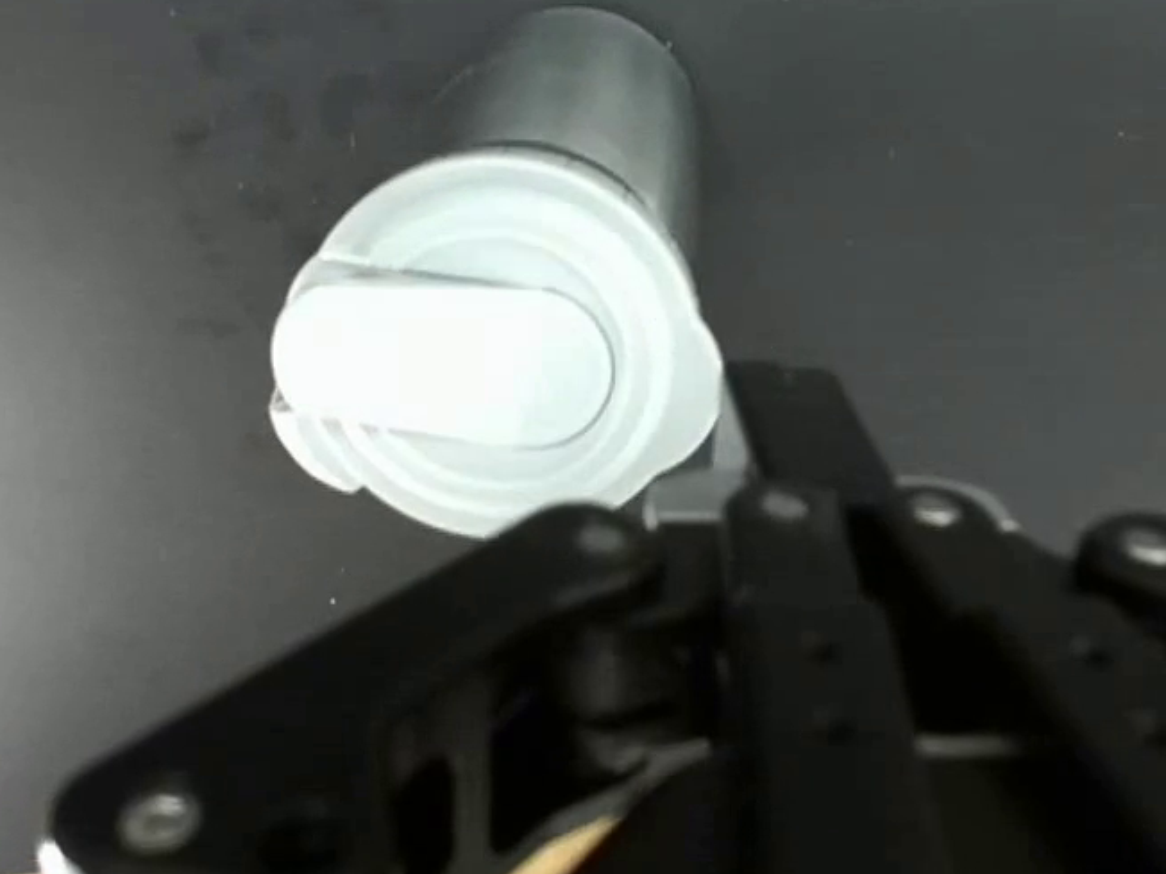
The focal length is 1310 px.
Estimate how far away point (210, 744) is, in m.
0.09
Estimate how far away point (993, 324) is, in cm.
51.8
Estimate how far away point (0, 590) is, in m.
0.60
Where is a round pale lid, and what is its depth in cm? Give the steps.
Position in the image: (498, 369)
Opposite edges: (278, 389), (692, 292)
Apparent size = √((692 - 278)² + (389 - 292)²) = 425 px
Real size ≈ 8.9 cm
Distance = focal length × real size / apparent size = 1310 × 8.9 / 425 = 27.4 cm
